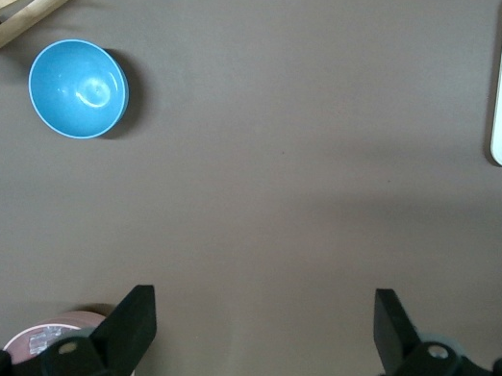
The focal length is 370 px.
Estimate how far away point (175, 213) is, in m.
0.596
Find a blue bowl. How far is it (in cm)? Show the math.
Position in the image: (79, 94)
Opposite edges: (44, 121), (109, 56)
Size in the image = √((109 − 44)² + (121 − 56)²) = 92 px
Physical size ≈ 13.2 cm
Distance = focal length × physical size / size in the image = 370 × 13.2 / 92 = 53.1 cm
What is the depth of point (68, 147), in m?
0.577
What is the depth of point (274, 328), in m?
0.631
